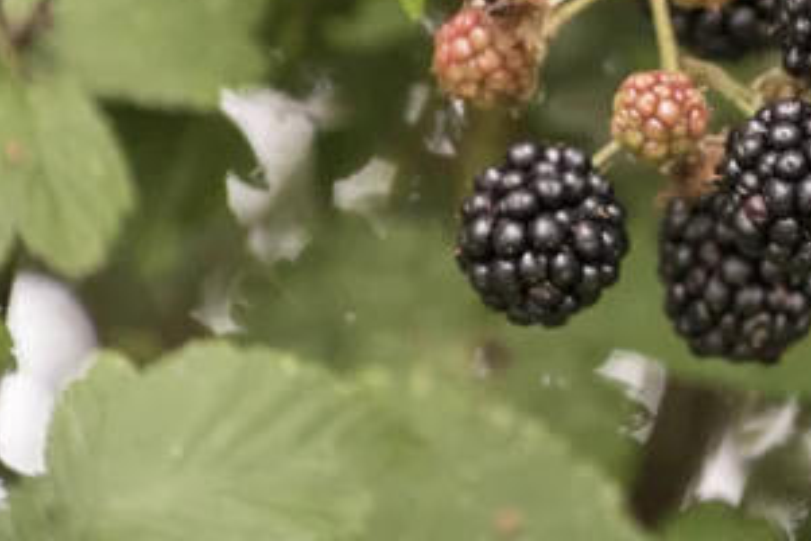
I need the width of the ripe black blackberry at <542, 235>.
1.7 cm
